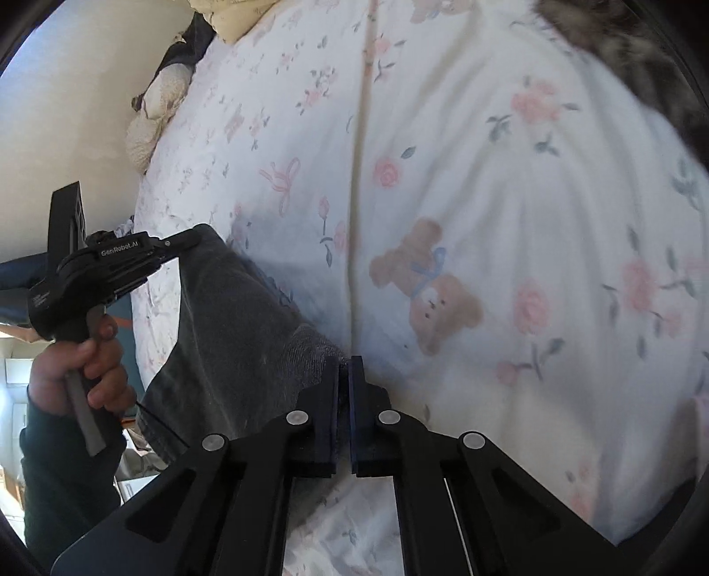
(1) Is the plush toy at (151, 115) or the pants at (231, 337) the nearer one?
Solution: pants
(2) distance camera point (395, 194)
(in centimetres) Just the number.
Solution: 14.7
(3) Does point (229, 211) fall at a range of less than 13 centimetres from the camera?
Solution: No.
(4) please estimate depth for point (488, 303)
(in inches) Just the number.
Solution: 4.6
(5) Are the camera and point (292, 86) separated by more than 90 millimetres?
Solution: Yes.
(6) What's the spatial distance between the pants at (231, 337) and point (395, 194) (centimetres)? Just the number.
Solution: 14.6
